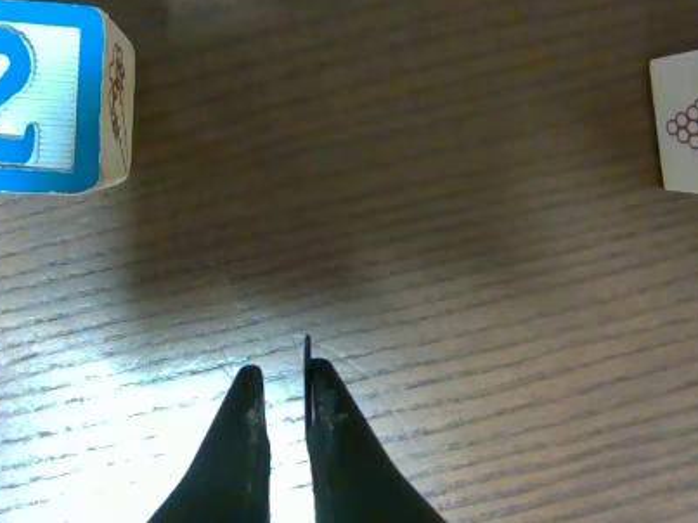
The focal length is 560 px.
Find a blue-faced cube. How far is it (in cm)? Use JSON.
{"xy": [23, 64], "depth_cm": 8.7}
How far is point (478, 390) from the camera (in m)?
0.13
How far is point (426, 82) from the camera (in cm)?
12.3
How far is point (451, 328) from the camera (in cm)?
12.8
